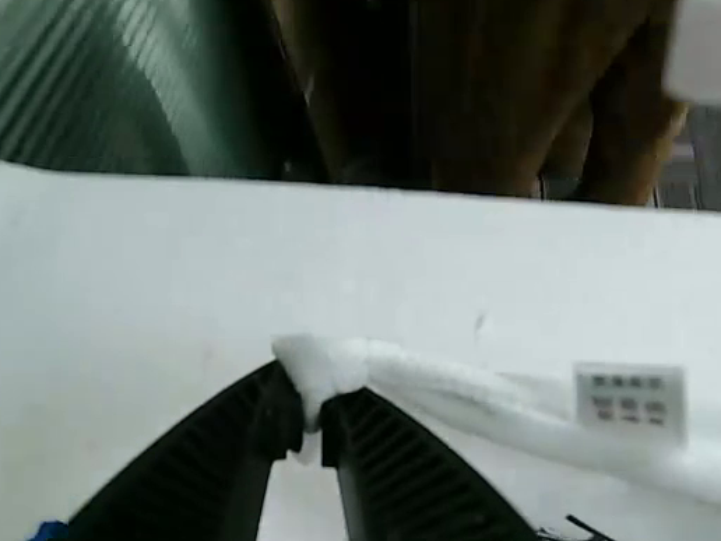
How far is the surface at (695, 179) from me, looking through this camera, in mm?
approximately 1591 mm
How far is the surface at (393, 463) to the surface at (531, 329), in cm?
approximately 38.8 cm
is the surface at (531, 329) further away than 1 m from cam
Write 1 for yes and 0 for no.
0
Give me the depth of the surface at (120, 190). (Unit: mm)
approximately 601 mm
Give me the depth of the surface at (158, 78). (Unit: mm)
approximately 1076 mm
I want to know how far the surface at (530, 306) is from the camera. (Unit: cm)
approximately 48.6 cm
